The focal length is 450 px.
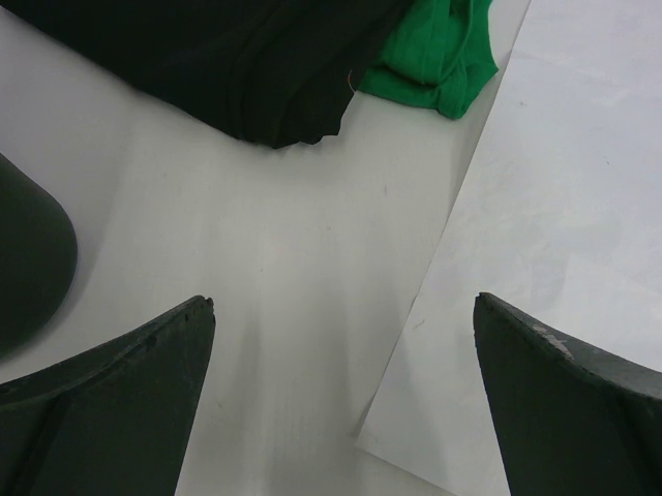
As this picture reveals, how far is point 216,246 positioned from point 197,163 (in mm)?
52

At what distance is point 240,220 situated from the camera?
223mm

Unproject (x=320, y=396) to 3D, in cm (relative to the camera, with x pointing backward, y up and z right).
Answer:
(-18.6, -6.2, -0.4)

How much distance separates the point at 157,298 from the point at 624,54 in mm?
319

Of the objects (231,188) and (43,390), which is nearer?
(43,390)

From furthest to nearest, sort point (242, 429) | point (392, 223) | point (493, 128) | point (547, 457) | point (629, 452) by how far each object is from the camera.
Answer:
point (493, 128), point (392, 223), point (242, 429), point (547, 457), point (629, 452)

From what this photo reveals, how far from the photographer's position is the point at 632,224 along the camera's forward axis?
222 mm

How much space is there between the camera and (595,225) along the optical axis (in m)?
0.22

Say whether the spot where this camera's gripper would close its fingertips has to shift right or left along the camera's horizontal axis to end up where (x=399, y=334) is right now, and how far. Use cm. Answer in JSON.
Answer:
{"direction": "right", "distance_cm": 2.7}

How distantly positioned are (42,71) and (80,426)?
0.27 meters

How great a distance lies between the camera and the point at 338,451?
176 mm

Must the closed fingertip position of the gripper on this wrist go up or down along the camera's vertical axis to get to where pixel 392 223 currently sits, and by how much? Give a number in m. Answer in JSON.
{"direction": "up", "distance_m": 0.031}

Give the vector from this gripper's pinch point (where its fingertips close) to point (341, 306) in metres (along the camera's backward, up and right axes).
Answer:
(-0.054, -0.008, 0.001)

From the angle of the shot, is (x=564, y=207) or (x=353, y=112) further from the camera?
(x=353, y=112)

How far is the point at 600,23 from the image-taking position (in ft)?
0.97

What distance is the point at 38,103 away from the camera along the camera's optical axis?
256mm

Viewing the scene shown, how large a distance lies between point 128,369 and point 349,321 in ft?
0.39

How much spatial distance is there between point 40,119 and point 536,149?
275 mm

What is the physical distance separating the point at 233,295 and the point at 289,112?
92 millimetres

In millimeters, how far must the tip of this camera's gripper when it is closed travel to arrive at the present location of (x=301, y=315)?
56

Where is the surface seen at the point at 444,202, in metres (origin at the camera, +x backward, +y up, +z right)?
(-0.230, 0.024, 0.059)

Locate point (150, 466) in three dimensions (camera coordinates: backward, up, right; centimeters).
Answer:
(-10.1, -4.9, -4.0)

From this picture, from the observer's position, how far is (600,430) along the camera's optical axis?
0.07 meters

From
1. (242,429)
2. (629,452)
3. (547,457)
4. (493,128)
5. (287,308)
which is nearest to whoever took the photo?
(629,452)

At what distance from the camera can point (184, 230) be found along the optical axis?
0.723 feet

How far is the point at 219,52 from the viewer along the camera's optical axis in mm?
223

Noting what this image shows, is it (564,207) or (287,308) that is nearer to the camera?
(287,308)
